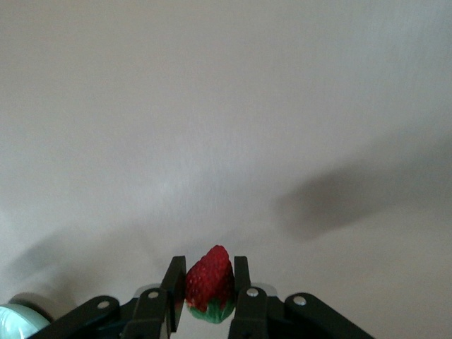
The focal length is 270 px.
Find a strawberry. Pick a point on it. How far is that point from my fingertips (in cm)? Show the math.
Where the fingertips would meet: pixel (209, 270), depth ≈ 16.4 cm
Strawberry: pixel (209, 282), depth ≈ 13.3 cm
Ahead = object depth − fingertip depth = 13.3 − 16.4 = -3.1 cm
Right of the fingertips ≈ 0.2 cm
Down from the fingertips ≈ -0.5 cm
Total distance = √(ahead² + right² + down²) = √((-3.1)² + 0.2² + (-0.5)²) = 3.1 cm
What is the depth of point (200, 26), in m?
0.219
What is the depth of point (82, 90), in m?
0.276
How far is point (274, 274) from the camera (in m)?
0.237
